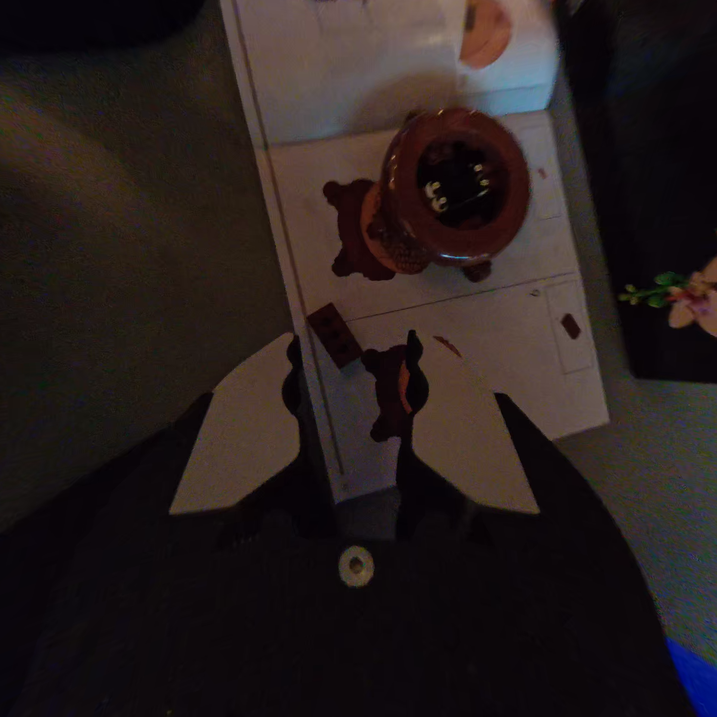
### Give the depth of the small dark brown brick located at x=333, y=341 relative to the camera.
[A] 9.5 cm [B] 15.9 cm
[B]

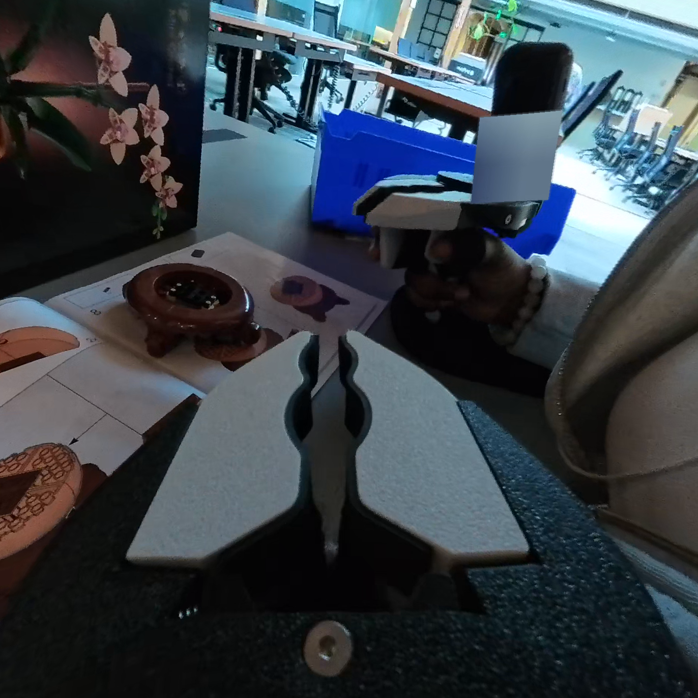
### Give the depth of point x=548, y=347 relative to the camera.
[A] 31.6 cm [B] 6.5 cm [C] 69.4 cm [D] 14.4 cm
[A]

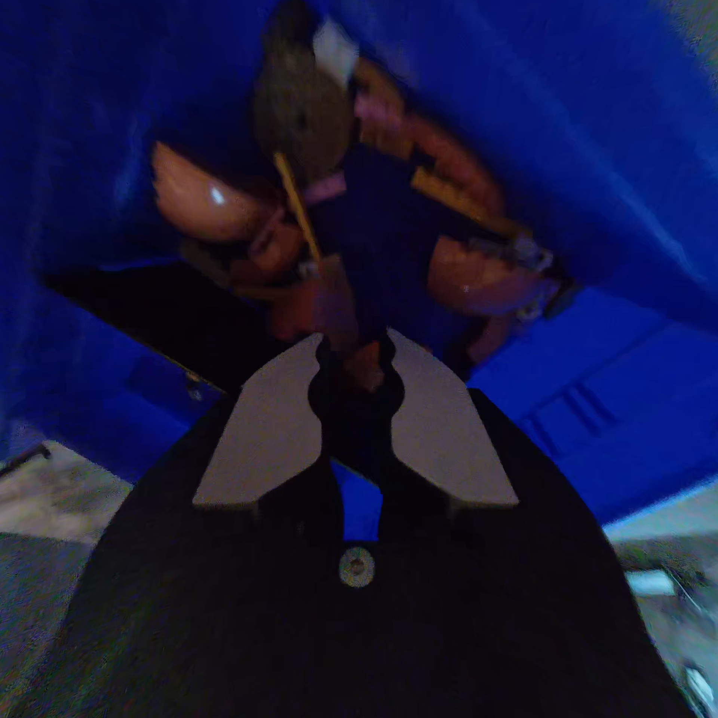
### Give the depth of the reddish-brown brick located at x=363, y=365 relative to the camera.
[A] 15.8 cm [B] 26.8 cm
[A]

